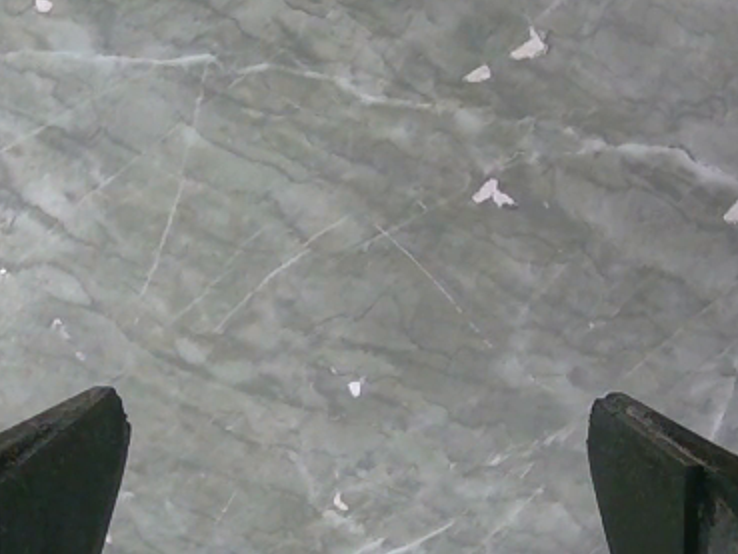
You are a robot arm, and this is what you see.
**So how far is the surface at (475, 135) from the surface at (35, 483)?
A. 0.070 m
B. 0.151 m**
B

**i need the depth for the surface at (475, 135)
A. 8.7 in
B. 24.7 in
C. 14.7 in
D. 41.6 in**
A

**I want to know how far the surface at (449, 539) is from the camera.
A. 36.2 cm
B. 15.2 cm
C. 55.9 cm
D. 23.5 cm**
D

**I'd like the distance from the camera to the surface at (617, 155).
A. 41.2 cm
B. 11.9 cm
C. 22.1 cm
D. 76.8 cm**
C

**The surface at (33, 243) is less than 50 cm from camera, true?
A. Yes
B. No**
A

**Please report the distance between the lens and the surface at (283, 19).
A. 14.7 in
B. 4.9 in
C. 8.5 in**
C

